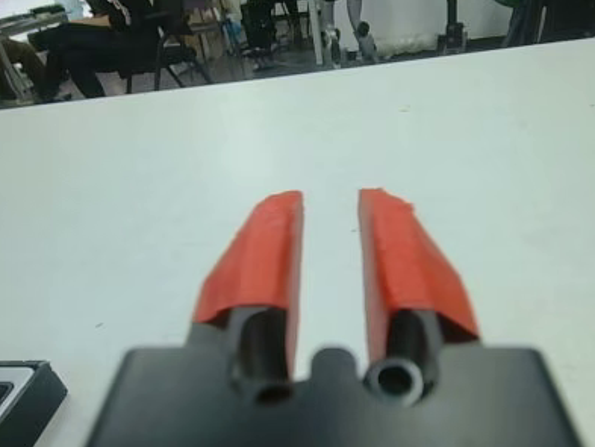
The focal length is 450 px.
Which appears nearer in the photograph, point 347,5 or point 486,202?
point 486,202

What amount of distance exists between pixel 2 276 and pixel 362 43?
2821 mm

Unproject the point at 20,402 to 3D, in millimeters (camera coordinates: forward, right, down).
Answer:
(181, -108, 70)

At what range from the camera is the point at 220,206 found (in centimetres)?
33.4

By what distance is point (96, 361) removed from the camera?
0.710 ft

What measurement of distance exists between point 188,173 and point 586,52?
1.579 feet

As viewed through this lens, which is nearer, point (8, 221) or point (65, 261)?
point (65, 261)

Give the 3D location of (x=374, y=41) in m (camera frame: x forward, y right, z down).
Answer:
(3.038, 0.518, -1.210)

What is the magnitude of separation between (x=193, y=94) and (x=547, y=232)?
53.3cm

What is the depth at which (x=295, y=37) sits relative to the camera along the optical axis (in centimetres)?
356.9

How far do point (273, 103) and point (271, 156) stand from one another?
16.8 cm

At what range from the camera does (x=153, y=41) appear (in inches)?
105.76

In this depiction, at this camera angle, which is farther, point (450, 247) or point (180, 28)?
point (180, 28)

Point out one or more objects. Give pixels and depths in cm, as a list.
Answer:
- box [11,415]: 17.5 cm

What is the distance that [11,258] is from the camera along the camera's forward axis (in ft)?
1.052

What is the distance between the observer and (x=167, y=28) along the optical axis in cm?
273.3

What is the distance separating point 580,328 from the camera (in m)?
0.179

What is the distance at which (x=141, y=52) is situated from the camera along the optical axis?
268.7cm
